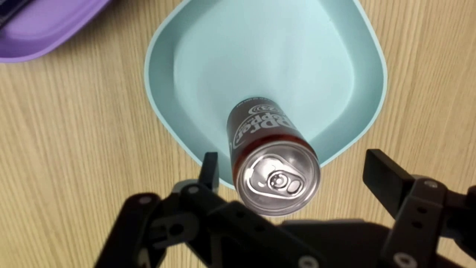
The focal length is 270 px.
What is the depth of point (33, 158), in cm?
26.0
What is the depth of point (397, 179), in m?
0.124
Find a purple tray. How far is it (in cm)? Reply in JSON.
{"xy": [48, 32], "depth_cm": 22.3}
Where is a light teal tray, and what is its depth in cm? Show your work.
Location: (268, 55)
Opposite edges: (147, 94), (385, 94)
Size in the image = 385 - 147 = 238 px
Physical size: about 20.5 cm
Distance = focal length * physical size / size in the image = 270 * 20.5 / 238 = 23.3 cm
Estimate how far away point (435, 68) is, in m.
0.270
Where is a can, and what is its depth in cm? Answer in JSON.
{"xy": [260, 124], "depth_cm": 18.4}
